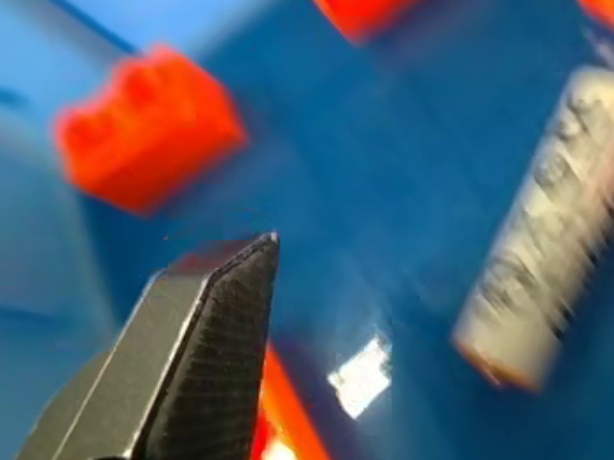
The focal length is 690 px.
Depth of the silver-grey battery at (558,228) from the viewer?
10.3 cm
So how far away from us is the spot at (441,14) in this picture?
13.3 cm
nearer the camera? the spot at (41,422) or the spot at (27,98)
the spot at (41,422)
checking depth order, the spot at (560,257) or the spot at (259,126) nearer the camera?
the spot at (560,257)
Estimate the camera's range to the spot at (331,49).
14.4 cm
From where this photo was taken, how far away is the spot at (219,62)?
15.7 cm
